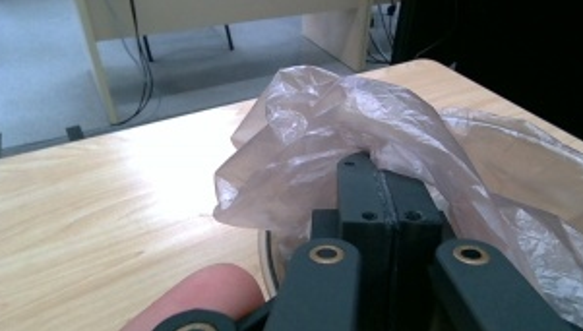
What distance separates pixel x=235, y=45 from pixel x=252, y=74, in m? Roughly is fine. 0.4 m
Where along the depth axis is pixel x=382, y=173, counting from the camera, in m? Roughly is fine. 0.1 m
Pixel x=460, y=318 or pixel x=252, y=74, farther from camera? pixel x=252, y=74
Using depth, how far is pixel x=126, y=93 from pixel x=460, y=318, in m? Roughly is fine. 2.0 m
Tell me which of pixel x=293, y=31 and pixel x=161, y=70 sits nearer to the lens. pixel x=161, y=70
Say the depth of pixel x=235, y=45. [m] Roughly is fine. 2.3 m
